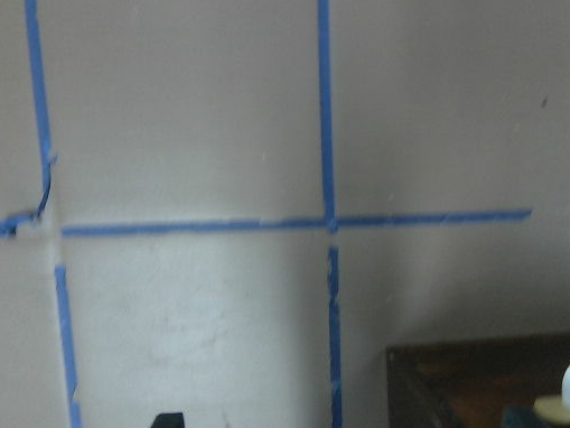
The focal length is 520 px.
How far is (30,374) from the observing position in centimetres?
46.4

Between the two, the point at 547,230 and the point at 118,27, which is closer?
the point at 118,27

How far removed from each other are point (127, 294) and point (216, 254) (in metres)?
0.086

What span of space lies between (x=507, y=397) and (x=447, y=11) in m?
0.316

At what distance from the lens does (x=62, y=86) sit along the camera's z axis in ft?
1.448

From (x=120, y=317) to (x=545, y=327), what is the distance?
39.3cm

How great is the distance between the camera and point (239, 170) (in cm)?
45.2

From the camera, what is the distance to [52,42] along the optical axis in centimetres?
43.8

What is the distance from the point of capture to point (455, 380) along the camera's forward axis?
1.292 feet

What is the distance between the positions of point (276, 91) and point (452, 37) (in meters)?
0.159

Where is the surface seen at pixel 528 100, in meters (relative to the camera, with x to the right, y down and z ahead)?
(0.215, -0.100, 0.455)

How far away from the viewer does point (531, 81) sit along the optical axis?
454 millimetres

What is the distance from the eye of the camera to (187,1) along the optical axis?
438 mm

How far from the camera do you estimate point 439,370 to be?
415 millimetres

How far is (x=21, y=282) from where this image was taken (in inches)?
17.94

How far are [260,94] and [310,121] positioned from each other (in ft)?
0.159

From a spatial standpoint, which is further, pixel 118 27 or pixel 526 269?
pixel 526 269

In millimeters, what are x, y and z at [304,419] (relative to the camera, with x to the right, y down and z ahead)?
(18, 192, 476)

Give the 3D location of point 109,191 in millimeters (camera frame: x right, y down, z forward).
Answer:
(-151, -20, 450)

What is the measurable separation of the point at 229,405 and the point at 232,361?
42mm
